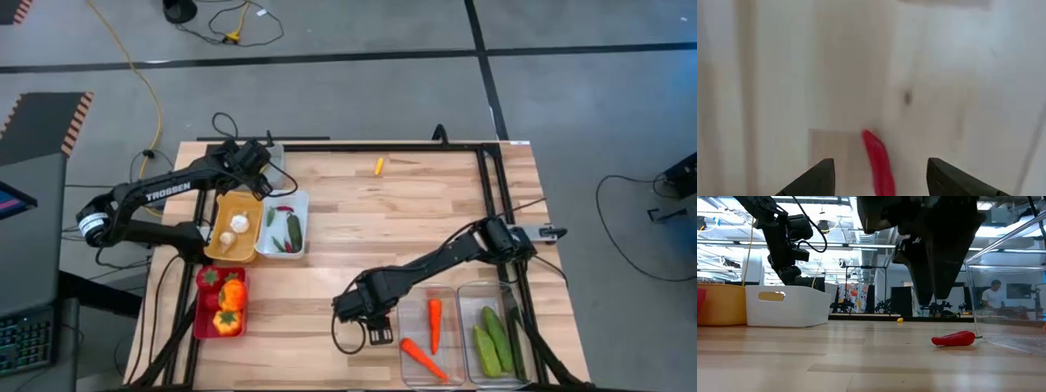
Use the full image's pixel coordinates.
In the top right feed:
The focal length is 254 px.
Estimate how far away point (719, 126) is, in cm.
16.2
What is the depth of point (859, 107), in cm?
14.8
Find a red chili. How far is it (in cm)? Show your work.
Pixel: (879, 175)
Endpoints: (873, 180), (893, 175)
Span in pixels = sqrt((893 - 873)^2 + (180 - 175)^2) = 21 px
Real span: about 1.2 cm
Distance = focal length * real span / span in pixels = 254 * 1.2 / 21 = 14.5 cm
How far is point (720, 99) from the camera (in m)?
0.16
